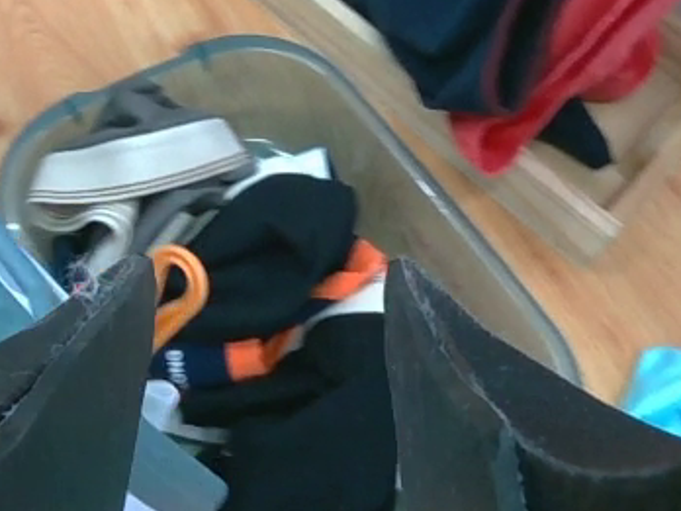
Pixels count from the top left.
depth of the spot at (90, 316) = 11 cm
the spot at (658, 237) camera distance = 67 cm
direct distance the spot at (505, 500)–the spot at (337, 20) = 61 cm
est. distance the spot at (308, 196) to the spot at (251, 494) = 16 cm
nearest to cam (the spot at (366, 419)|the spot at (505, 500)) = the spot at (505, 500)
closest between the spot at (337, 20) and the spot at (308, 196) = the spot at (308, 196)
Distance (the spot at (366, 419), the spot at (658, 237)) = 33 cm
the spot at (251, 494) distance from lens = 44 cm
